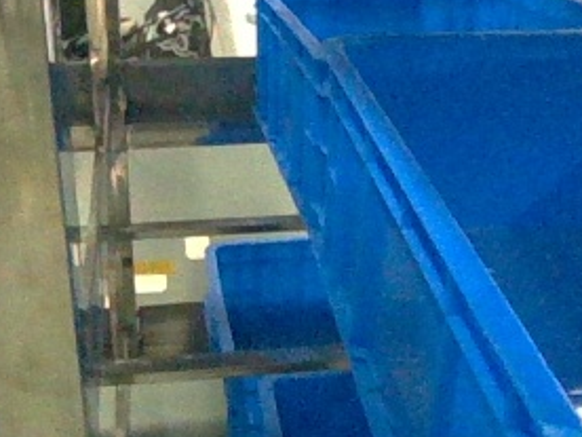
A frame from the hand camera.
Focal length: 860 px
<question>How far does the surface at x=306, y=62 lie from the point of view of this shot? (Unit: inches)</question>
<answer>24.5 inches</answer>
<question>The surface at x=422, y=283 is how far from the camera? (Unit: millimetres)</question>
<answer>376 millimetres</answer>
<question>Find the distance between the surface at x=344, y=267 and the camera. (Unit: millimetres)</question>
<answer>553 millimetres</answer>
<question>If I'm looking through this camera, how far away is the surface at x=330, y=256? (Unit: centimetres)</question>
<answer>60.2 centimetres</answer>
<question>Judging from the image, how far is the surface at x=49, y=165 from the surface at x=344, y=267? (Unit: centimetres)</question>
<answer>34.6 centimetres</answer>
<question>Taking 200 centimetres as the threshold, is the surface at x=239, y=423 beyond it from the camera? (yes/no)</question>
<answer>No</answer>
